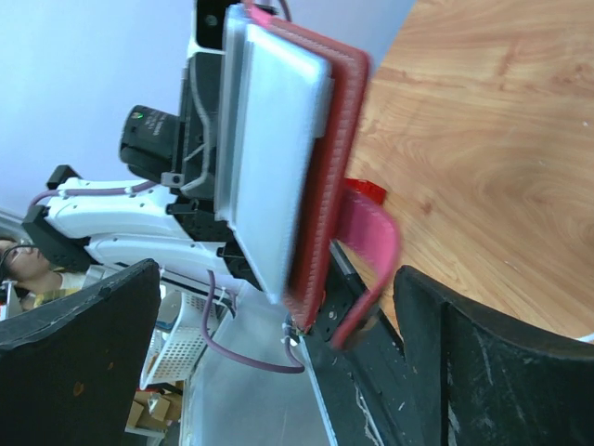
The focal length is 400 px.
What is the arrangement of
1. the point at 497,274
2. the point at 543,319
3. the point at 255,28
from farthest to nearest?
the point at 497,274
the point at 543,319
the point at 255,28

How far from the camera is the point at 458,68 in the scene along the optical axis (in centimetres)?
48.3

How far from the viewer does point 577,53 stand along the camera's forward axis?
0.34 m

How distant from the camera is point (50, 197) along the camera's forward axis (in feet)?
1.59

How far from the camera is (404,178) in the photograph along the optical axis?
494mm

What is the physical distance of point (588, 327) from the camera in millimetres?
247

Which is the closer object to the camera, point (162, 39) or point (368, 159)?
point (368, 159)

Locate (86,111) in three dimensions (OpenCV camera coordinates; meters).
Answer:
(-0.371, -0.196, 0.693)

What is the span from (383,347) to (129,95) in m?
0.59

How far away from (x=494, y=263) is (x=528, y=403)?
0.29 meters

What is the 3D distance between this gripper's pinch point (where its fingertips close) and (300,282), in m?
0.01

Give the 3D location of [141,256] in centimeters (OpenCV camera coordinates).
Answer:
(-20.6, 4.5, 52.5)

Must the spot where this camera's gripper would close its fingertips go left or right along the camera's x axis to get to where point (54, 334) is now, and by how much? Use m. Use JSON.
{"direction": "left", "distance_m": 0.043}

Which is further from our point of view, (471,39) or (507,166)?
(471,39)

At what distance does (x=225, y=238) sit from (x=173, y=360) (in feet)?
2.00

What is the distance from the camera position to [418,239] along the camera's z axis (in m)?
0.42

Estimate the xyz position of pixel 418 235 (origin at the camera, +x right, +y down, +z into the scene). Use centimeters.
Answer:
(12.9, 1.3, 42.7)

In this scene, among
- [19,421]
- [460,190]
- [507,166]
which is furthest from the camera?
[460,190]

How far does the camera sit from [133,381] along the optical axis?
0.399ft

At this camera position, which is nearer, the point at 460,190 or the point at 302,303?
the point at 302,303

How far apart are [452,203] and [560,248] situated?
12.6 cm

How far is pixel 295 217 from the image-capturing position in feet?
0.45

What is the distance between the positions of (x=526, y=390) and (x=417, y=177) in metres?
0.43

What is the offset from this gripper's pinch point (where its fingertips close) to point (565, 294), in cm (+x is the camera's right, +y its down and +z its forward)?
(18.8, 3.0, 11.7)

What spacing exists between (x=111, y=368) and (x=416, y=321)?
0.09 meters

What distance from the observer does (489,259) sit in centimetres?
33.3

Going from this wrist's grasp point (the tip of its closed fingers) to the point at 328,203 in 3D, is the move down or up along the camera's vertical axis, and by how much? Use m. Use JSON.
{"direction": "up", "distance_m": 0.023}
